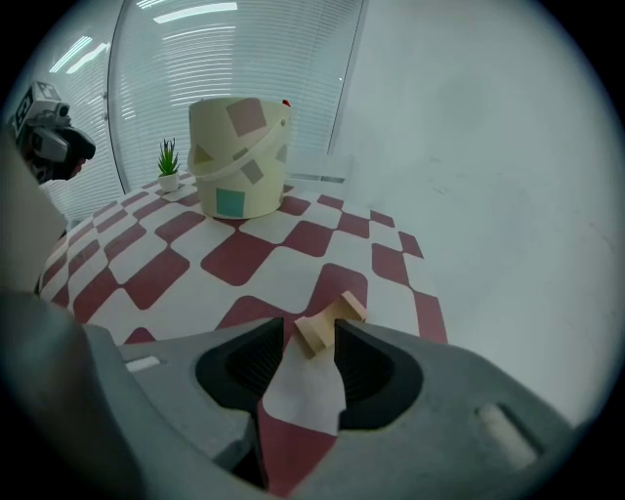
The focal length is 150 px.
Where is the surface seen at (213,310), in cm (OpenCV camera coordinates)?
(-9.7, 6.0, 12.2)

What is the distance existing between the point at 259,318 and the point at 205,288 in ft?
0.229

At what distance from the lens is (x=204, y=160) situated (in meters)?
0.166

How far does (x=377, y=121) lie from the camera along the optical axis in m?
0.509

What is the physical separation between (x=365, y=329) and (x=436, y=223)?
568mm

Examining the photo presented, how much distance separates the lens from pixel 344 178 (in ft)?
2.173

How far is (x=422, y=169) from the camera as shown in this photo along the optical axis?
44.6 centimetres

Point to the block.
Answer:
(331, 321)

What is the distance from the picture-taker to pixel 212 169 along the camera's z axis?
17.1 cm

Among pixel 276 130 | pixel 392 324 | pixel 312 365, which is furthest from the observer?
pixel 276 130

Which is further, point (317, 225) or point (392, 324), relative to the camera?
point (317, 225)

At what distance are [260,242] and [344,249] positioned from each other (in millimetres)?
125

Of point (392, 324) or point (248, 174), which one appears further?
point (248, 174)

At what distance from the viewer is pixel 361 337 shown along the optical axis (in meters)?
0.069

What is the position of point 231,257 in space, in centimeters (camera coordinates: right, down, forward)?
(-10.4, 1.1, 17.5)

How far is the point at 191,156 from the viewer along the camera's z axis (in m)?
0.174

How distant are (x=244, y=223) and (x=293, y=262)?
0.385 feet

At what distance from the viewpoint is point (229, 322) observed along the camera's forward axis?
0.384 feet
